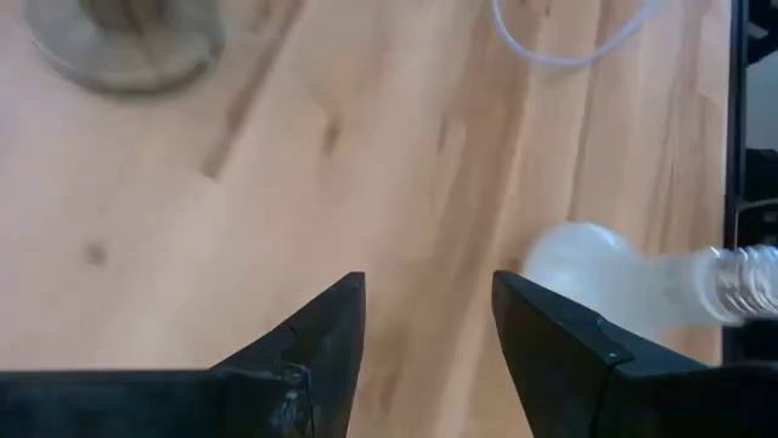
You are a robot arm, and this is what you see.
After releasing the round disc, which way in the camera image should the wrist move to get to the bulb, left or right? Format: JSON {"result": "right"}
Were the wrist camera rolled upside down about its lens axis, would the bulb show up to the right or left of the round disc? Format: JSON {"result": "left"}
